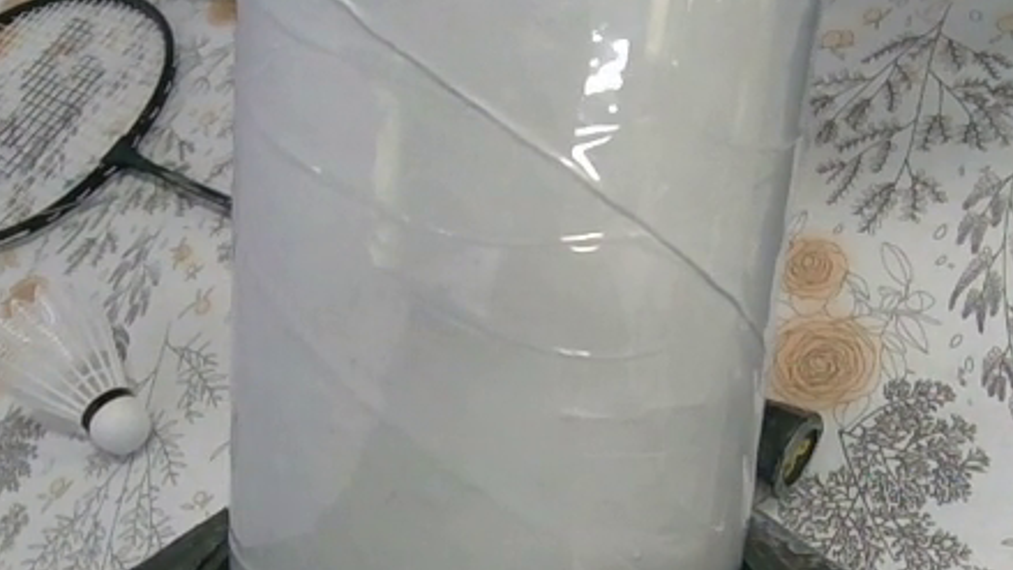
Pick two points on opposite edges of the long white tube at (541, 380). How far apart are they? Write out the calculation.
Real size: about 5.1 cm
Endpoints: (235, 377), (759, 383)
Size in pixels = sqrt((759 - 235)^2 + (383 - 377)^2) = 524 px
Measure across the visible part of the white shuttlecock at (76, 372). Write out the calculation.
Real size: about 5.4 cm
Endpoints: (48, 419), (107, 325)
Size in pixels = sqrt((107 - 48)^2 + (419 - 325)^2) = 111 px
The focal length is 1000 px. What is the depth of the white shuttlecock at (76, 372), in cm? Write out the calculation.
Distance from the camera = focal length * real size / size in pixels = 1000 * 5.4 / 111 = 48.6 cm
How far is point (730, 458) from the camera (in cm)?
9.8
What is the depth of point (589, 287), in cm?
8.5
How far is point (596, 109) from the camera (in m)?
0.081
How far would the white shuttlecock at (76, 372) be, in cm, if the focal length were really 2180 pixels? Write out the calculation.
Distance from the camera = focal length * real size / size in pixels = 2180 * 5.4 / 111 = 106.1 cm
